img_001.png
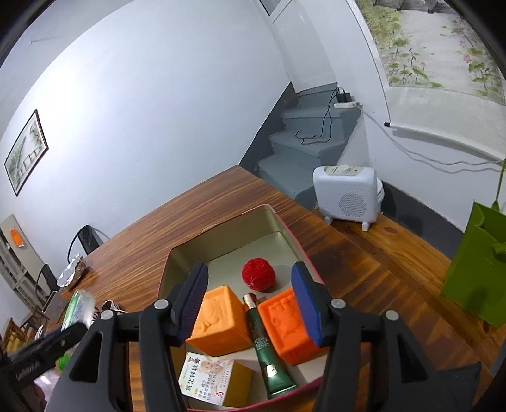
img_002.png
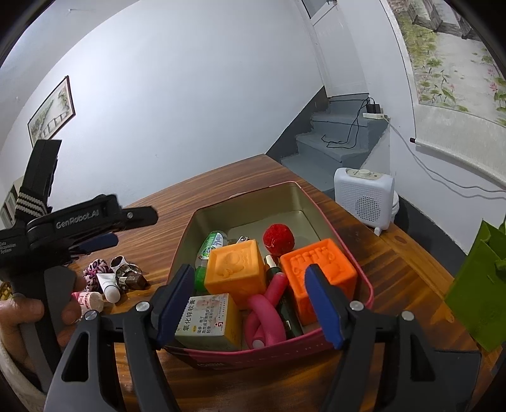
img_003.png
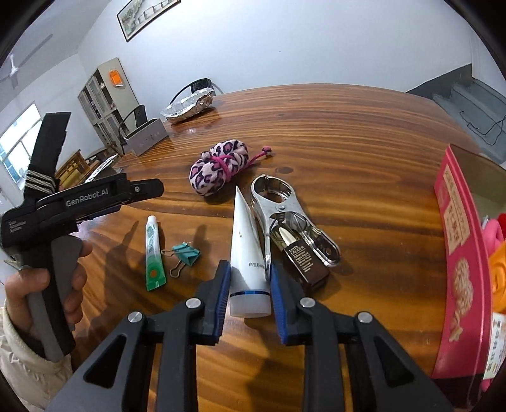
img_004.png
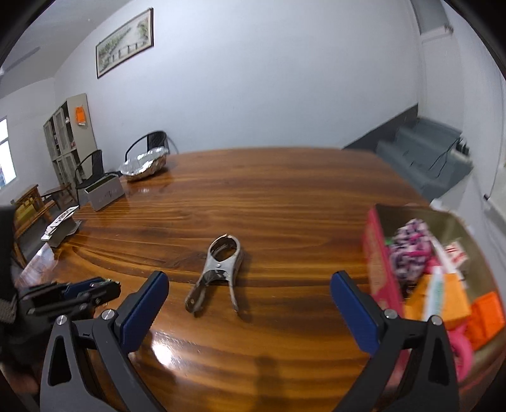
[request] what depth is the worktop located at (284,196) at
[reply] Around 37.1 cm
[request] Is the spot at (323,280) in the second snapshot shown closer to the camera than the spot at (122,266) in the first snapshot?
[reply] Yep
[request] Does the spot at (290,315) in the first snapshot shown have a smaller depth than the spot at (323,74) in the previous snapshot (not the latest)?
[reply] Yep
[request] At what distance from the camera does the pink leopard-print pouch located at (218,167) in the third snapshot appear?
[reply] Around 21.2 cm
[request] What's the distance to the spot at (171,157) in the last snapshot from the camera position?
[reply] Around 71.8 cm
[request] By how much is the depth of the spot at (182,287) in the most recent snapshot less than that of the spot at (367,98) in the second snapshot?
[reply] 79.5 cm
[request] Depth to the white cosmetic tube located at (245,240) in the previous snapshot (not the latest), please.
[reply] Around 12.8 cm
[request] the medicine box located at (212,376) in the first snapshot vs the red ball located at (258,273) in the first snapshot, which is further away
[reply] The red ball
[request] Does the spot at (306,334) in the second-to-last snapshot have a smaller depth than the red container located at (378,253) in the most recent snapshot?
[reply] Yep
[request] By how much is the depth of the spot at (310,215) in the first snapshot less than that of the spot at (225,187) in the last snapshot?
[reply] 10.5 cm
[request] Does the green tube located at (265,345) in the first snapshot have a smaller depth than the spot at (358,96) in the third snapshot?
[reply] Yep
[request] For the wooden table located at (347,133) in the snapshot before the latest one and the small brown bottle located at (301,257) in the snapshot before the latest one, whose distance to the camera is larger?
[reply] The wooden table
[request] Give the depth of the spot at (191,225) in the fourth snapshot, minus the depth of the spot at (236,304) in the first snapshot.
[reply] 13.7 cm
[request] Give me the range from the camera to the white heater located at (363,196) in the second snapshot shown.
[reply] Around 58.9 cm
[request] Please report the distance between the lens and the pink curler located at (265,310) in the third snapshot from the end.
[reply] Around 14.8 cm
